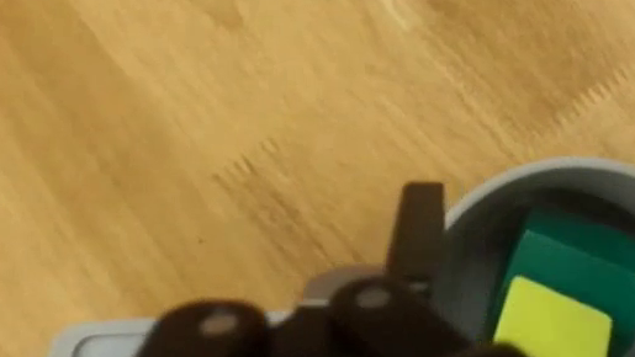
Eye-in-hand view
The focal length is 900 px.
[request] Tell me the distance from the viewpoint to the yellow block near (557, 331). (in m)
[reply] about 0.220 metres
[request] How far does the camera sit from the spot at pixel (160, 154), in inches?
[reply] about 11.4 inches
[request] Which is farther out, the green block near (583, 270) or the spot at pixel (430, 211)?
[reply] the green block near (583, 270)
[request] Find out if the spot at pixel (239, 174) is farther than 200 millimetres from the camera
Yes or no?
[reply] yes
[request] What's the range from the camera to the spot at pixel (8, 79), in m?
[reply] about 0.299 metres
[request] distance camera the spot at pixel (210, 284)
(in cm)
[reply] about 28.6 centimetres
